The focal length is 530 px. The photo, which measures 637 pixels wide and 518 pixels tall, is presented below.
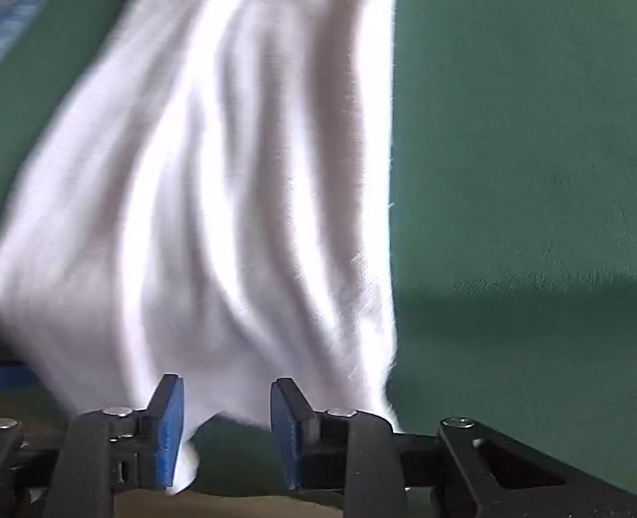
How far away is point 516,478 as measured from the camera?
7.8cm

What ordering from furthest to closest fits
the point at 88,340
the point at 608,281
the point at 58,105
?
the point at 58,105
the point at 88,340
the point at 608,281

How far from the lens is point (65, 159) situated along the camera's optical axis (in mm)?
278

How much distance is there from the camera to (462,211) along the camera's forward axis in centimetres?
17.3

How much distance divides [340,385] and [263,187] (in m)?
0.085

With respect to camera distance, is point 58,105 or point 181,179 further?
point 58,105

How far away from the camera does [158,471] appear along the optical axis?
8.8 cm

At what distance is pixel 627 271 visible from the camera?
140 mm

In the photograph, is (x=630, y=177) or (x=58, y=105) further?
(x=58, y=105)

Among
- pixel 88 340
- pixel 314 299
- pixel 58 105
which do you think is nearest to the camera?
pixel 314 299

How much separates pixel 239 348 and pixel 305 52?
0.148 metres

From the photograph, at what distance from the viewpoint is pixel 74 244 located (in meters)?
0.235

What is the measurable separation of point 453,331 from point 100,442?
11.7 centimetres

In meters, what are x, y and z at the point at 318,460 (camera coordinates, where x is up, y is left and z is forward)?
(-0.038, -0.001, 0.095)

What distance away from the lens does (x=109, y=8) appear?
44.1 centimetres

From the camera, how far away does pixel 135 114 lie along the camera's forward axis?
0.928 feet

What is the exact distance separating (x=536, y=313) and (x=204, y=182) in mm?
142

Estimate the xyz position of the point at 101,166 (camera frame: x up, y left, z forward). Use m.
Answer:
(0.050, 0.115, 0.266)

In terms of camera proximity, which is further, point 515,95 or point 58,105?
point 58,105

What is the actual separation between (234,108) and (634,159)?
0.581 feet

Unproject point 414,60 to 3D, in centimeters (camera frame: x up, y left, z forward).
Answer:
(8.6, -4.4, 22.1)

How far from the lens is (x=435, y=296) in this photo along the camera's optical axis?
0.162 m

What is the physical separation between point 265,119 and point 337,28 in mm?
62
